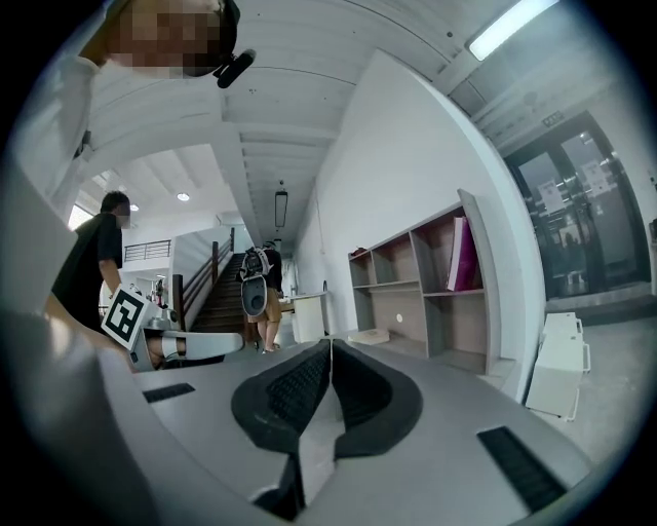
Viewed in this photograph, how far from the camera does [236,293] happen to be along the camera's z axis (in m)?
3.71

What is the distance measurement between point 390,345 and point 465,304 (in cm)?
44.2

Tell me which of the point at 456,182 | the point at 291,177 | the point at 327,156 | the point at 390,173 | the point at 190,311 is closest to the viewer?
the point at 456,182

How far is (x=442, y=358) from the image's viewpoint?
497 mm

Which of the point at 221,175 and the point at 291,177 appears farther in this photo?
the point at 221,175

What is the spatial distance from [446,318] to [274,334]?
1864mm

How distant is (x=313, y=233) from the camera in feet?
8.79

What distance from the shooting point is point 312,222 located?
271.2 centimetres

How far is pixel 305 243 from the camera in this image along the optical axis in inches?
134.99

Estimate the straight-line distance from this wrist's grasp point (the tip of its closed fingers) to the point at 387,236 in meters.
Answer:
0.94

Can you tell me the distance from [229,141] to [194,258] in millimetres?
3146

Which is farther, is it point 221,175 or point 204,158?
point 221,175

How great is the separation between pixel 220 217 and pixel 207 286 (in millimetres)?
2907

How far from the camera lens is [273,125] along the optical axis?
3.952 ft

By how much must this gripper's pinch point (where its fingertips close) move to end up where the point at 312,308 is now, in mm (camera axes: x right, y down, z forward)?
(-199, 444, 1585)

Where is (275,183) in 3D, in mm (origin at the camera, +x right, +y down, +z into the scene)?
(-929, -1361, 2344)

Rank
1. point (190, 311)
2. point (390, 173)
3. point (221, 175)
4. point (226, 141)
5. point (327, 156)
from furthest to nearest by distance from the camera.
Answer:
point (221, 175), point (190, 311), point (327, 156), point (226, 141), point (390, 173)

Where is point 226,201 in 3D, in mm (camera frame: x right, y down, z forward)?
(-3240, -1940, 4074)

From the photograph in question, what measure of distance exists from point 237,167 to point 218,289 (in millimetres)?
3376

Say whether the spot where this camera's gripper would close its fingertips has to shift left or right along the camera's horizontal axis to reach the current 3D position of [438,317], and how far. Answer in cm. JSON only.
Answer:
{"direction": "right", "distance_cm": 47.9}

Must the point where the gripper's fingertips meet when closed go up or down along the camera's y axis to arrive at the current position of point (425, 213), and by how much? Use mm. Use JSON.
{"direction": "up", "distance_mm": 301}

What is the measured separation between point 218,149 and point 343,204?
167.4 cm

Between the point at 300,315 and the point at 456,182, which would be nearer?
the point at 456,182

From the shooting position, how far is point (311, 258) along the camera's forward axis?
293.9cm

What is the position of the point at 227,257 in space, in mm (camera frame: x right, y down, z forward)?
(-3829, -263, 5101)

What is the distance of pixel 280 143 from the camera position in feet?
5.32

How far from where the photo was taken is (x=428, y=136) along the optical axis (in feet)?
1.79
